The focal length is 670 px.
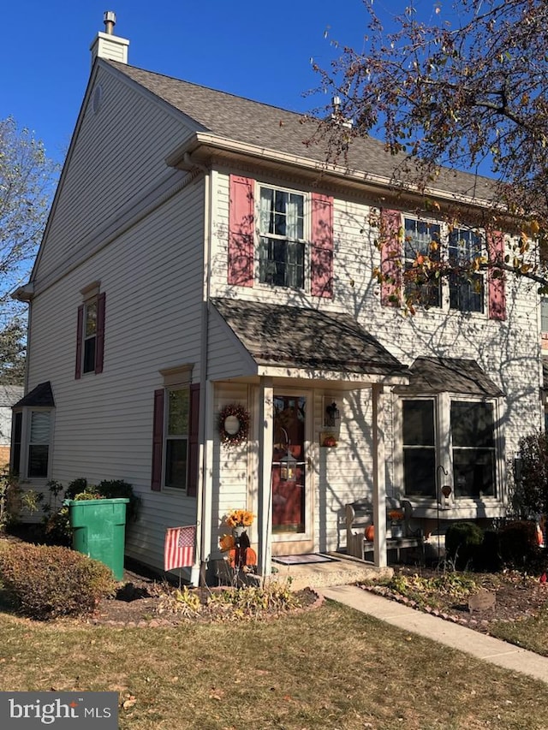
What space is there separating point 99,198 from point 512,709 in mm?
12638

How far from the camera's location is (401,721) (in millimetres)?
4867

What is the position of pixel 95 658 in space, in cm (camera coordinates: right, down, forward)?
(-154, 253, 579)

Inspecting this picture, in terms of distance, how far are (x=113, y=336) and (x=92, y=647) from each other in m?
7.79

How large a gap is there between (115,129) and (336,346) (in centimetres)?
772

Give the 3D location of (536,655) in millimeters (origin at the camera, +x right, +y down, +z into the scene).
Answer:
(2527, 2803, 6477)

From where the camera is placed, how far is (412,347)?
11531mm

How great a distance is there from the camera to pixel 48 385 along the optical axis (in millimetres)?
16906

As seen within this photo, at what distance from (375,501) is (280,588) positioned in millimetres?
2150

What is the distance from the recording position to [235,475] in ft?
30.8

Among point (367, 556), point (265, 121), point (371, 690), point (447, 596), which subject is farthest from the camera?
point (265, 121)

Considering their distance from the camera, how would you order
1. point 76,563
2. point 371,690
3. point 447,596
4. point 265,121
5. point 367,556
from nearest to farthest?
point 371,690
point 76,563
point 447,596
point 367,556
point 265,121

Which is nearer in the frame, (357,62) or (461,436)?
(357,62)

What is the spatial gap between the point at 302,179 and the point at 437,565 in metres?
6.37

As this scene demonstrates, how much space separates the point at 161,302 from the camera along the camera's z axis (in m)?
11.1

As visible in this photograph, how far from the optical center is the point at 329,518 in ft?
33.7

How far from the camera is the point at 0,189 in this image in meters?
24.1

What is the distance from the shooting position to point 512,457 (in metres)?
12.0

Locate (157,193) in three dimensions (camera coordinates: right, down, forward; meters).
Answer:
(-1.98, -2.92, 11.48)

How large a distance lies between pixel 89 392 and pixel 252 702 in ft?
32.9

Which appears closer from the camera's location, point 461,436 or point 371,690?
point 371,690

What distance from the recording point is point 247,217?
10.0 meters

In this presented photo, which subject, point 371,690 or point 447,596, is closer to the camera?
point 371,690
